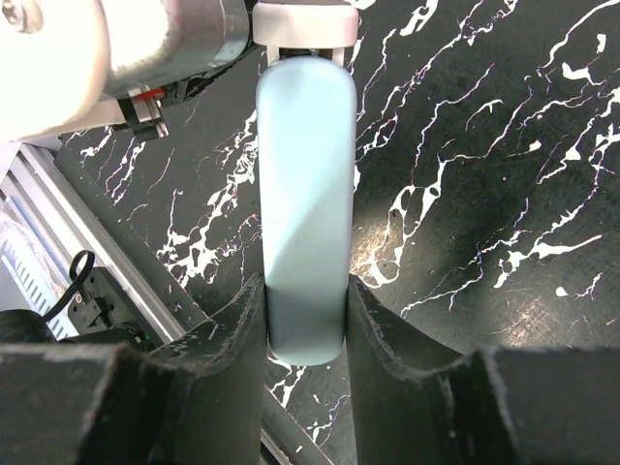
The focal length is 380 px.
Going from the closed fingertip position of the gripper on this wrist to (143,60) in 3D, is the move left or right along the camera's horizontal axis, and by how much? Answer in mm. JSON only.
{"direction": "left", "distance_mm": 22}

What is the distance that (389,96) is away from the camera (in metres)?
0.275

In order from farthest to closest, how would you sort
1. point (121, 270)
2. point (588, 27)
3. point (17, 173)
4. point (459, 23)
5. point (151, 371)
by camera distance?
1. point (17, 173)
2. point (121, 270)
3. point (459, 23)
4. point (588, 27)
5. point (151, 371)

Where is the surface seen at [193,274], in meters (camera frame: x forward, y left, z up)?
(0.342, 0.109, -0.034)

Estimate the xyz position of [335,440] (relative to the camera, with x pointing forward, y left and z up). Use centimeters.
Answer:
(27.8, -1.6, -15.0)

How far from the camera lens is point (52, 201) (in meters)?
0.434

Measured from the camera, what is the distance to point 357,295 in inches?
4.65

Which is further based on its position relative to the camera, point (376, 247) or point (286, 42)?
point (376, 247)

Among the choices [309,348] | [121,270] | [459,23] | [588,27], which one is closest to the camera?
[309,348]

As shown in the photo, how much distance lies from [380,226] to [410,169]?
4.5 cm

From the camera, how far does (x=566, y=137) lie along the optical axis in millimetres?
227

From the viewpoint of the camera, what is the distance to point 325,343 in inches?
5.28

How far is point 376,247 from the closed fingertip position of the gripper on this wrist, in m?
0.133

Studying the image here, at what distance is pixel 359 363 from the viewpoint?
108 millimetres

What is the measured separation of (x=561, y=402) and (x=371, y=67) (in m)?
0.288

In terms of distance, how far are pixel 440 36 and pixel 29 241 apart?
48.7 cm

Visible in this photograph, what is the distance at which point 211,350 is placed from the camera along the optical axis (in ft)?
0.255

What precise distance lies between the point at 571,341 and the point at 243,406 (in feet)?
0.705

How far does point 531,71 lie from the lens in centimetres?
23.7

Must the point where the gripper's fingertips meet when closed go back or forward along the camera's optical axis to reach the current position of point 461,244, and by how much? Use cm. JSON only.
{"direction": "forward", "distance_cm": 10.0}

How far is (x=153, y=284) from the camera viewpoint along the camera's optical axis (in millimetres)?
365

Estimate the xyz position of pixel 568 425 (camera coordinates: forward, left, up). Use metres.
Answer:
(0.030, -0.020, -0.015)

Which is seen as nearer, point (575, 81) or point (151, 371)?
point (151, 371)

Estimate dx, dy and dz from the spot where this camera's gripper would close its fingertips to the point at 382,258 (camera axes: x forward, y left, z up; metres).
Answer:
(0.122, -0.050, 0.004)

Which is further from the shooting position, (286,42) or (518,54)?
(518,54)

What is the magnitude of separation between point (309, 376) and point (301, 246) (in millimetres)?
196

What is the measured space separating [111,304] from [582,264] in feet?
1.278
